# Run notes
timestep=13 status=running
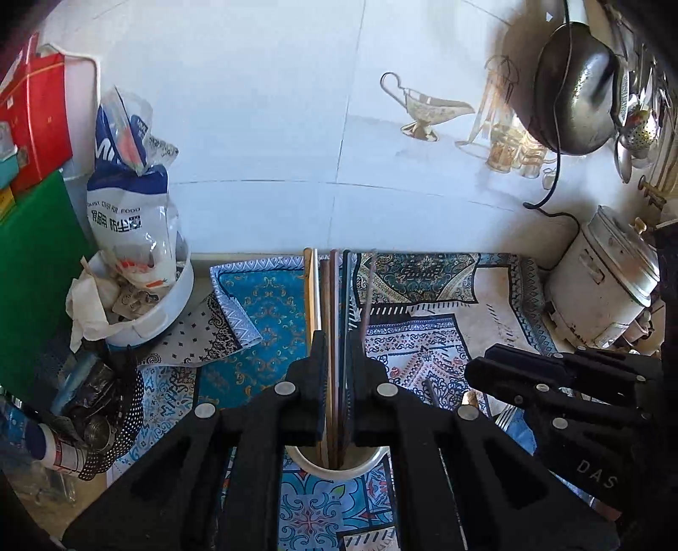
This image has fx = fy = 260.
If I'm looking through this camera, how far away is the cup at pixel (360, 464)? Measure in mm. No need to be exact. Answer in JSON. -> {"estimate_mm": 173}
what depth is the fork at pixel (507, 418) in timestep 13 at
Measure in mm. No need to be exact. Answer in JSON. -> {"estimate_mm": 287}
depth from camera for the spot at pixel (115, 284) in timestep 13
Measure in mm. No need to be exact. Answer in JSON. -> {"estimate_mm": 264}
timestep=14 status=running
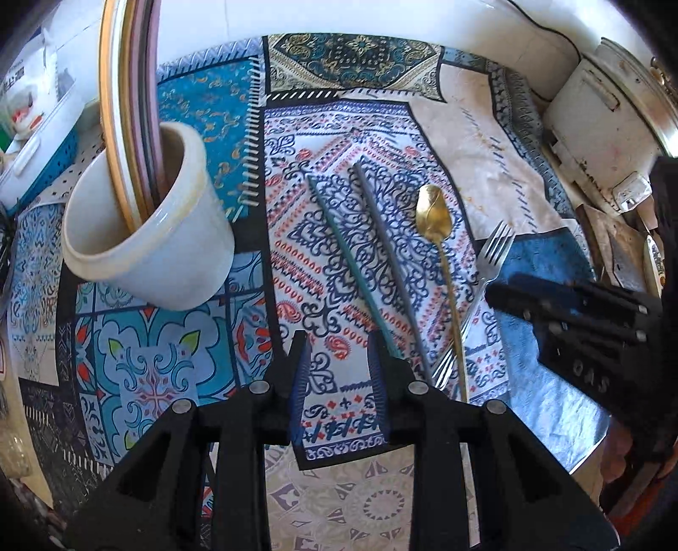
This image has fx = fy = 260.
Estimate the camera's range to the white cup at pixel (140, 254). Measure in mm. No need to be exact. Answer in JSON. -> {"estimate_mm": 79}
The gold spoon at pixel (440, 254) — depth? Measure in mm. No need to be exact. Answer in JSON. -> {"estimate_mm": 196}
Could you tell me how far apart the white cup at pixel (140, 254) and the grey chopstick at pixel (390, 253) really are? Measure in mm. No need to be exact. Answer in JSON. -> {"estimate_mm": 158}
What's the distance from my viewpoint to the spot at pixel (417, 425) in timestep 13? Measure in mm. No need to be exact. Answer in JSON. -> {"estimate_mm": 64}
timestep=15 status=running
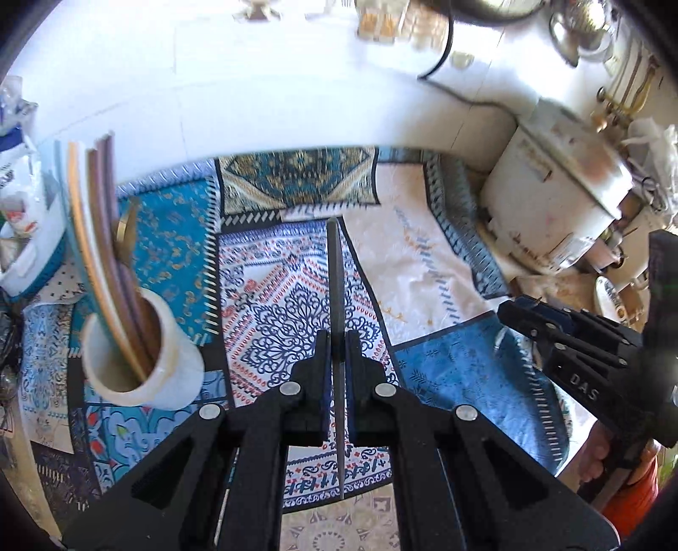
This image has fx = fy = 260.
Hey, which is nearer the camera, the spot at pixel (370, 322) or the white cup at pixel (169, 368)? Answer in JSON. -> {"estimate": "white cup at pixel (169, 368)"}
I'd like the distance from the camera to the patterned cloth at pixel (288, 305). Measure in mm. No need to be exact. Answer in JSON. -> {"estimate_mm": 280}
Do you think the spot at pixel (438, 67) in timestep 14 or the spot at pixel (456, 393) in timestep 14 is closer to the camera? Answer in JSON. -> {"estimate": "spot at pixel (456, 393) in timestep 14"}
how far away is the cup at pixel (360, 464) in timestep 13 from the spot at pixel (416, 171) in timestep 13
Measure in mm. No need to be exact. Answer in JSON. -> {"estimate_mm": 349}
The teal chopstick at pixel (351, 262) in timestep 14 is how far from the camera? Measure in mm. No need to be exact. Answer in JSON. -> {"estimate_mm": 182}
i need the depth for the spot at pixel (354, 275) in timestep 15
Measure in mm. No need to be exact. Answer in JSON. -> {"estimate_mm": 316}
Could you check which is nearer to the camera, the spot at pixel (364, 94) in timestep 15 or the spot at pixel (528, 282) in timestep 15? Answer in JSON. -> {"estimate": "spot at pixel (364, 94) in timestep 15"}
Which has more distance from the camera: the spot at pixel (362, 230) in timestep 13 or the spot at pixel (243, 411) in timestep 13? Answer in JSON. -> {"estimate": "spot at pixel (362, 230) in timestep 13"}
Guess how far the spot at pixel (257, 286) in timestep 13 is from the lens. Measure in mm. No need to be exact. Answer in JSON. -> {"estimate_mm": 409}
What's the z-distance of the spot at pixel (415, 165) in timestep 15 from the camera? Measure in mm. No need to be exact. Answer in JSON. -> {"estimate_mm": 412}
